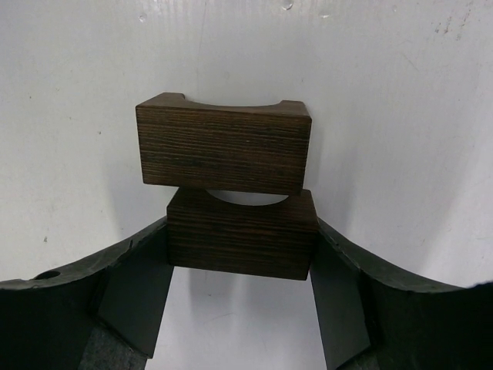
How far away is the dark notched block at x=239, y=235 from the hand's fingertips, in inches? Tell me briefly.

The dark notched block at x=239, y=235 lies roughly 1.1 in from the fingertips.

